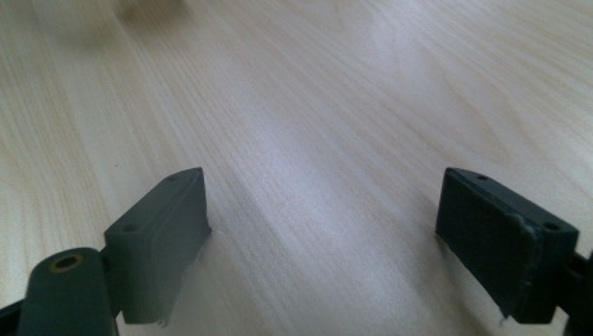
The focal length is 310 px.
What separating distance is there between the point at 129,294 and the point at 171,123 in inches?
3.25

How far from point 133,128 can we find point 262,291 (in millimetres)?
87

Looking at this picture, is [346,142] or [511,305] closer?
[511,305]

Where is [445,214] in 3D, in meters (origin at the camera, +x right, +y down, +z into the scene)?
(0.043, 0.014, 0.087)

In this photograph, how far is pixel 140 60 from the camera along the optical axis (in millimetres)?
148

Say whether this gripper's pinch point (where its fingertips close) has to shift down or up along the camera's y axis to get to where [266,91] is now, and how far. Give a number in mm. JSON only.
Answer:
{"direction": "up", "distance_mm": 41}

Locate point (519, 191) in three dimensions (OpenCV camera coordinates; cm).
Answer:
(8.2, 0.9, 11.1)

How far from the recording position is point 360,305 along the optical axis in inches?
3.70

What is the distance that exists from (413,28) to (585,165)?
0.314 feet

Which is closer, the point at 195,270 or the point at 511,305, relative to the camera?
the point at 511,305

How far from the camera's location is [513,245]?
64 mm

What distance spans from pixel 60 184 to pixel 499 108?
18.1 cm

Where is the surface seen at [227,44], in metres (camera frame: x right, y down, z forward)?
(-0.035, -0.062, 0.152)

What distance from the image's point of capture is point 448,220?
0.09 meters

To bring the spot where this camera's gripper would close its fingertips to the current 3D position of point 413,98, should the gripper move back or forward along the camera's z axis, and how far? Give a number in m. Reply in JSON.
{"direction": "forward", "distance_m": 0.021}

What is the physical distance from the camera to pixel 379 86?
5.39 inches

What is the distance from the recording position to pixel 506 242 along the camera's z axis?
66 millimetres

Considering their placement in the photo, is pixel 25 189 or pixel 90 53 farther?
pixel 90 53

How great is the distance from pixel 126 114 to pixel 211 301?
0.09 meters

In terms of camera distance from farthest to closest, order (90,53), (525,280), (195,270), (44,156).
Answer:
(90,53), (44,156), (195,270), (525,280)

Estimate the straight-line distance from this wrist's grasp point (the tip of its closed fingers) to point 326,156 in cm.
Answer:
1.4

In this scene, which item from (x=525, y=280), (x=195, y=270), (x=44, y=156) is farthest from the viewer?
(x=44, y=156)

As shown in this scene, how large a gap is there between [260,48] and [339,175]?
0.259 ft

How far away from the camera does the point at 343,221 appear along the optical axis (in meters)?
0.11

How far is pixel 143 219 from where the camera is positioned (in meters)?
0.06

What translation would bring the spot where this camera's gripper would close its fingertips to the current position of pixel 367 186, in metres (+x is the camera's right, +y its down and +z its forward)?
(0.018, 0.001, 0.001)

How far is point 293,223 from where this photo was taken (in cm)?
10.7
